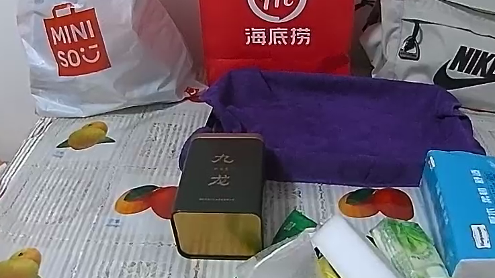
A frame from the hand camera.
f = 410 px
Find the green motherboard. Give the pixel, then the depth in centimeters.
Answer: not visible
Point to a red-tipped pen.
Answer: no red-tipped pen in this image
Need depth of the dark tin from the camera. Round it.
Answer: roughly 36 cm
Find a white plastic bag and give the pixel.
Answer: (86, 7)
